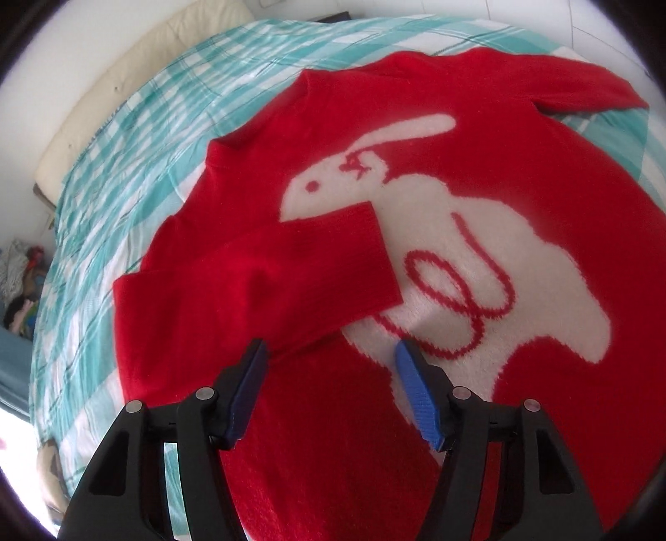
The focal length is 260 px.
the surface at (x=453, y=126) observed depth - 0.134 meters
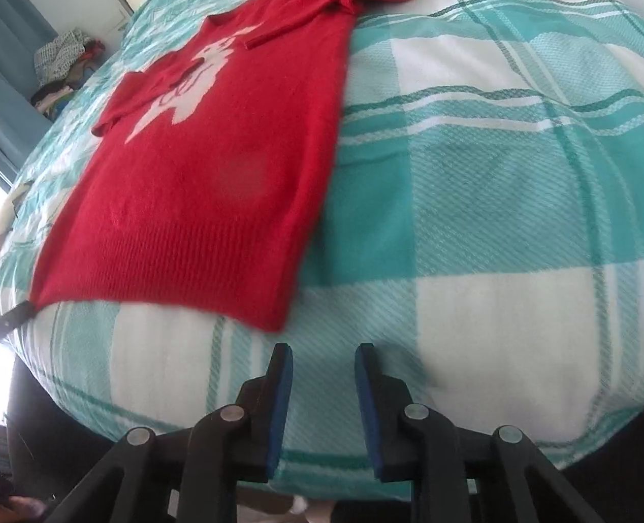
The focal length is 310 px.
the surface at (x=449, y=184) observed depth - 0.111 meters
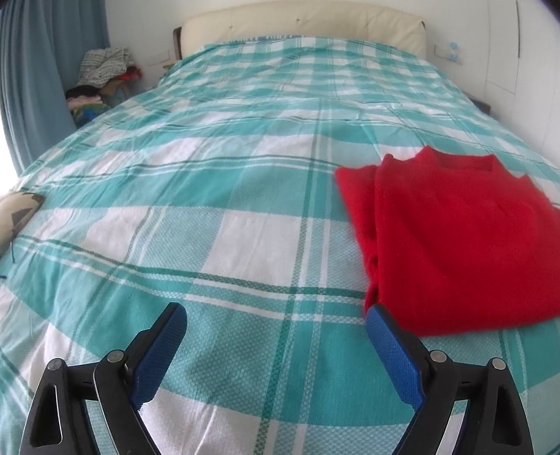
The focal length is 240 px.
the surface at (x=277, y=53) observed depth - 1.026 meters
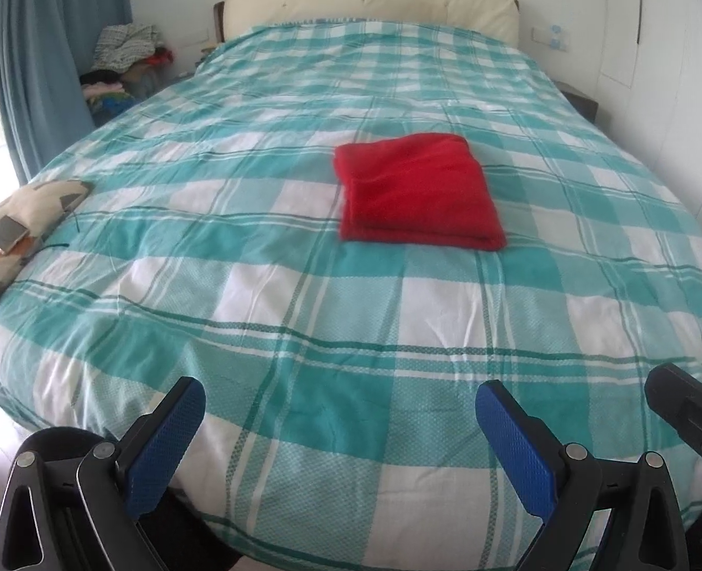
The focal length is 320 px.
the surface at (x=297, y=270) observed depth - 0.309 meters
